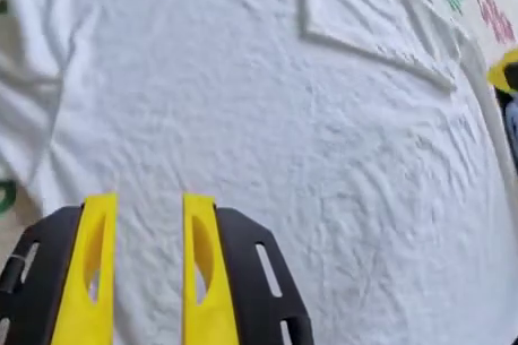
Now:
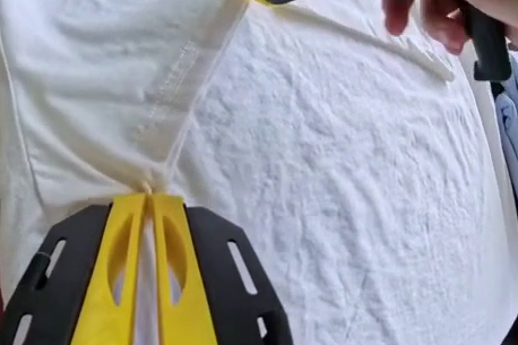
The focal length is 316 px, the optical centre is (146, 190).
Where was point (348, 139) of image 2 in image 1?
[360, 138]
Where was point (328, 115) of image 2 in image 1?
[342, 119]
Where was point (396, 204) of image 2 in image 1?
[403, 194]
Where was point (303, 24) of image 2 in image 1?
[321, 46]
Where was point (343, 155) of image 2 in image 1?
[355, 151]
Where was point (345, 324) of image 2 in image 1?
[359, 294]
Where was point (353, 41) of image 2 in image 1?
[364, 59]
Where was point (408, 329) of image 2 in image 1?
[419, 309]
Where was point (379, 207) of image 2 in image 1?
[387, 195]
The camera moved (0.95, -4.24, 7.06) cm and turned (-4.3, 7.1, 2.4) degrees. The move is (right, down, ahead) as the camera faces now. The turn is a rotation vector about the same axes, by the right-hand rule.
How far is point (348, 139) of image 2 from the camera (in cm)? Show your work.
Match in image 1: (360, 138)
Lens distortion: too large to triangulate
Estimated depth: about 24.3 cm
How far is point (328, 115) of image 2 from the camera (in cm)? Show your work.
Match in image 1: (342, 119)
Lens distortion: too large to triangulate
Estimated depth: about 24.2 cm
